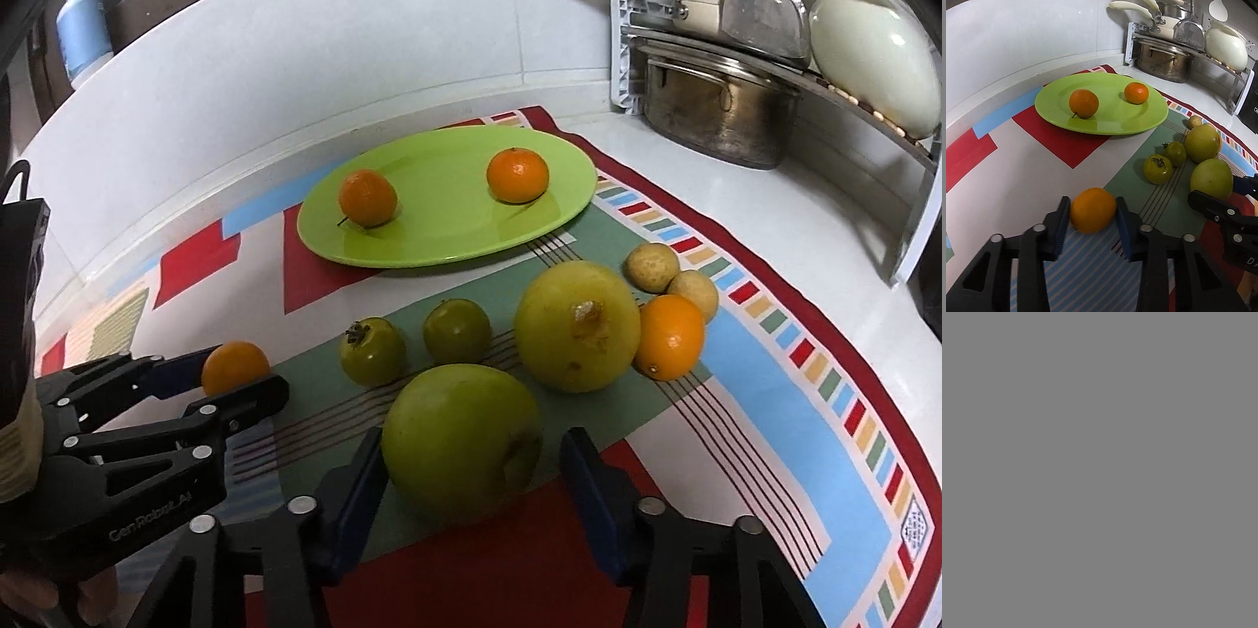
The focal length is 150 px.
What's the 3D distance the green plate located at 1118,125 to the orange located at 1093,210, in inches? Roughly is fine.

Around 5 inches.

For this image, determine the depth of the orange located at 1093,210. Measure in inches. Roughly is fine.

Around 4 inches.

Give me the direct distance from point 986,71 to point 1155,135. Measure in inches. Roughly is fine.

Around 12 inches.

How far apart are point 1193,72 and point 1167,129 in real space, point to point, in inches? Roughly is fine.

Around 19 inches.

